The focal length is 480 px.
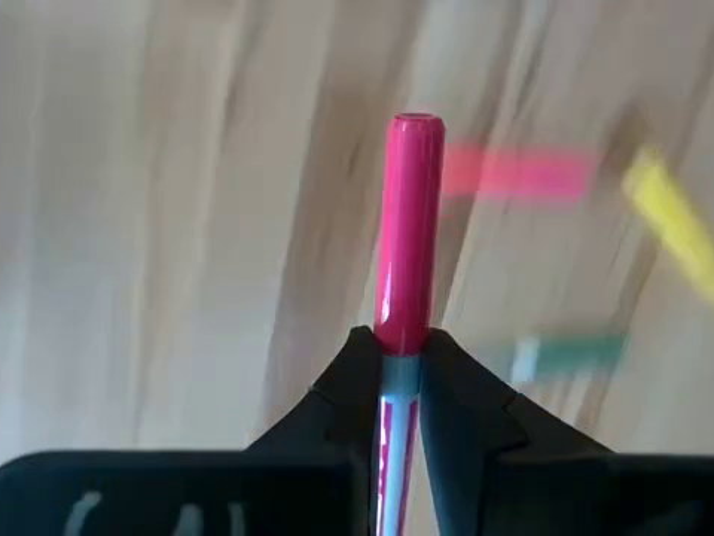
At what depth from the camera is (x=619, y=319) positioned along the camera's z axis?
25.1 cm

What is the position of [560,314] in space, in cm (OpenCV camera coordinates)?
(10.7, 2.5, 25.2)

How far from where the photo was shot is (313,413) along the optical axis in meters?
0.066

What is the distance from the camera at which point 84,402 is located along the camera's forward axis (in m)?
0.271

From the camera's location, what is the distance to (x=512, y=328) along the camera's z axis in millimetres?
254

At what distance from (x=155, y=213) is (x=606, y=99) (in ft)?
0.758

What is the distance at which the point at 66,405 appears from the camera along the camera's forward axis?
0.272 metres

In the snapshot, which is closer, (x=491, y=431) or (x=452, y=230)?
(x=491, y=431)

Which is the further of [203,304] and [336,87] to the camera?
[203,304]

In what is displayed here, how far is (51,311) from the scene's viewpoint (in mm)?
261

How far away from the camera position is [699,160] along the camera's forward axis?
9.21 inches

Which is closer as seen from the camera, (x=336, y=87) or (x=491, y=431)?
(x=491, y=431)

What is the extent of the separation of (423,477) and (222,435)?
4.60 inches

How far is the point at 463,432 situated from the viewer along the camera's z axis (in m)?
0.068

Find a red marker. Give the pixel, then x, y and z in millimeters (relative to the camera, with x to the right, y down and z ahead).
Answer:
(406, 230), at (9, -7, 88)

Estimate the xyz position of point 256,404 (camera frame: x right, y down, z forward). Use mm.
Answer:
(-56, 76, 268)

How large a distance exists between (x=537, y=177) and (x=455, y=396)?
7.58 inches

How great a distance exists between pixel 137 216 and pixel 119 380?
93 millimetres
